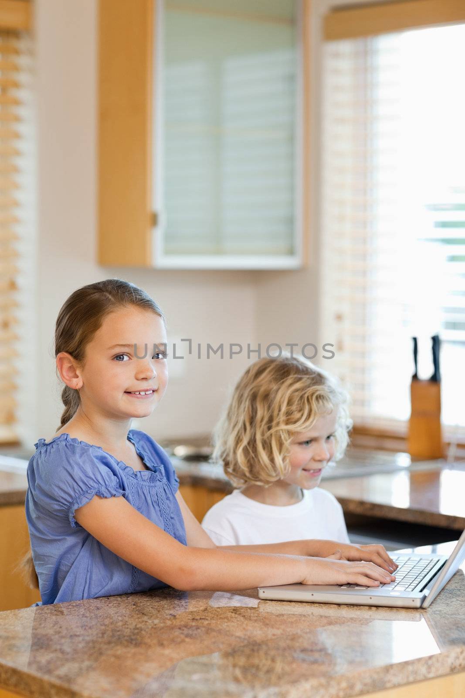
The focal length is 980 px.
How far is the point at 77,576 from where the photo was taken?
58.6 inches

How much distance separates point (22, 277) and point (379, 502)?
1432 millimetres

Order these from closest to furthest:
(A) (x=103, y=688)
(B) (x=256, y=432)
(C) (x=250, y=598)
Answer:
(A) (x=103, y=688)
(C) (x=250, y=598)
(B) (x=256, y=432)

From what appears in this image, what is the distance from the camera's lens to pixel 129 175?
3031 millimetres

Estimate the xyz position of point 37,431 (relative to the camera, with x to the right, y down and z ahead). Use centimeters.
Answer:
(-62, 26, 309)

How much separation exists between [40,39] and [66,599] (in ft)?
6.89

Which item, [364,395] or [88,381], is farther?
[364,395]

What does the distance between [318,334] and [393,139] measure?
0.70 meters

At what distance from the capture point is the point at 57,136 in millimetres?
3096

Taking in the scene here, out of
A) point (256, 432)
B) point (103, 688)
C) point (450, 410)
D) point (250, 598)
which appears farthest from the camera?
point (450, 410)

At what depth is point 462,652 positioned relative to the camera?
1200 millimetres

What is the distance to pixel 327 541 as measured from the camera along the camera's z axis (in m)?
1.63

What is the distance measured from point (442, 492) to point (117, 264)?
1.25 m

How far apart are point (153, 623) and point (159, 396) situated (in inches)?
15.5

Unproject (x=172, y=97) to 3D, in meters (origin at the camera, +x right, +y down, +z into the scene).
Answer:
(-0.19, -0.78, 3.02)

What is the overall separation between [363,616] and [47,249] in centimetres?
204

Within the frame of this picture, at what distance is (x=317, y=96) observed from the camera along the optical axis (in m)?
3.32

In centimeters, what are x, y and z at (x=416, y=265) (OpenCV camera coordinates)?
(60, -27, 318)

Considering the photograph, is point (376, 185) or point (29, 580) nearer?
point (29, 580)

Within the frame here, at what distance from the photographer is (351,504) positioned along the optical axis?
2.35 m

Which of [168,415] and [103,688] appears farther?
[168,415]

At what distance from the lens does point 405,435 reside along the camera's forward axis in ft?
10.4

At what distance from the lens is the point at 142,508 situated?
5.10 ft
